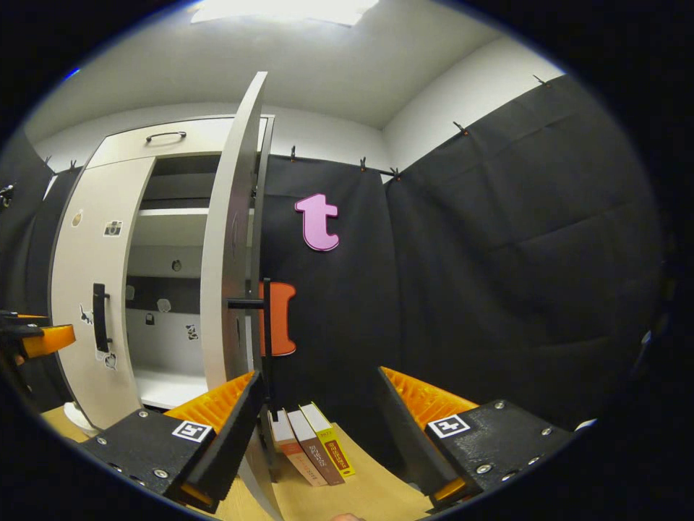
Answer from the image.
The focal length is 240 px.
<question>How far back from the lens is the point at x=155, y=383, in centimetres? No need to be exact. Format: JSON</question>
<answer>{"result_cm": 33}</answer>
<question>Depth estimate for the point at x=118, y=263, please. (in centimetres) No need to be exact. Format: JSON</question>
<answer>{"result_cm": 24}</answer>
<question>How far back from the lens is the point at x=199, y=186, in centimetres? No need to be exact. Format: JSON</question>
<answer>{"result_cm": 49}</answer>
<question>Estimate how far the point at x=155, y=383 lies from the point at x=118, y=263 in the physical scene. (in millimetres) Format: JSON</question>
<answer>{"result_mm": 345}</answer>
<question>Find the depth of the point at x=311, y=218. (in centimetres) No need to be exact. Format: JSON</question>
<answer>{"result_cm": 90}</answer>
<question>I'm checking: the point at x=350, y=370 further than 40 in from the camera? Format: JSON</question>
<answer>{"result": false}</answer>
